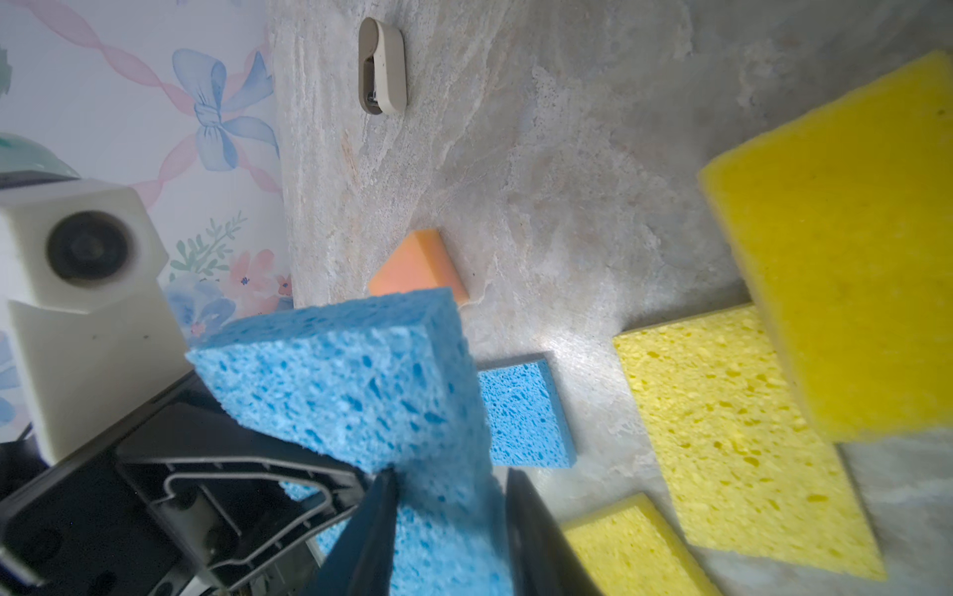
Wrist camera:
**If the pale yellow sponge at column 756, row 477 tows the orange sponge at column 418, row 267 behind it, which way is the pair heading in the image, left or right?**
Right

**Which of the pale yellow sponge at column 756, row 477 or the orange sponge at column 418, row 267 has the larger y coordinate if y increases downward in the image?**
The pale yellow sponge

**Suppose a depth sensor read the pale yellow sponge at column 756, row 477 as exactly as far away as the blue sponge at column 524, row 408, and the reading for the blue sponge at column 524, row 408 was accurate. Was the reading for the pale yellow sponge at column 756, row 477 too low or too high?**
Too high

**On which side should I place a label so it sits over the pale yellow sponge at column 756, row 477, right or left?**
Right

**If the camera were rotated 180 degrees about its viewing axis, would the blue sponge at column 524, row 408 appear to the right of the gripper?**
No

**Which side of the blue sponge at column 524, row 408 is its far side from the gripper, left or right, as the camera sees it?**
Right

